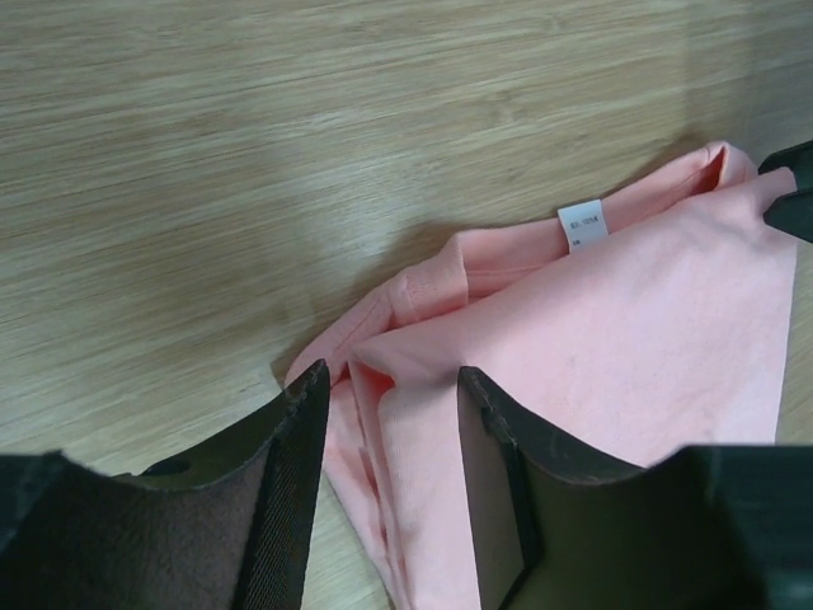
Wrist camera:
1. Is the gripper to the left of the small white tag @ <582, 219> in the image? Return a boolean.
true
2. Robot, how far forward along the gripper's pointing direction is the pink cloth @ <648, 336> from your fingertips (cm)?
about 4.2 cm
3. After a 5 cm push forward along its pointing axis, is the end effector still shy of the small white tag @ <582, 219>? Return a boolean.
true
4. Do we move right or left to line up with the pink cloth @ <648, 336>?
right
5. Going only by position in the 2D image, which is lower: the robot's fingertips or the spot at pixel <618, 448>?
the spot at pixel <618, 448>
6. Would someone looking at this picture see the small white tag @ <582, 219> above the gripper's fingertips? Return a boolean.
true
